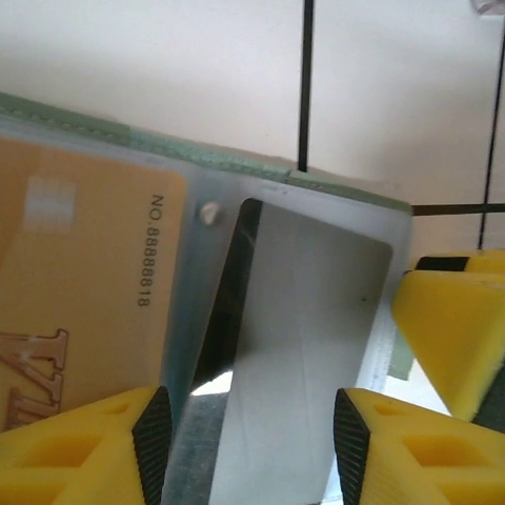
[request] So in this shot, is the orange-yellow credit card @ (38, 296) right or left of the pale grey credit card @ (301, 316)?
A. right B. left
[reply] B
[request] Depth check: is the pale grey credit card @ (301, 316) closer to or farther from the camera than the orange-yellow credit card @ (38, 296) is? Choose closer or farther.
A. farther B. closer
[reply] A
[request] Should the gripper go up or down in the frame to retreat from the orange-yellow credit card @ (38, 296)?
A. down B. up
[reply] A
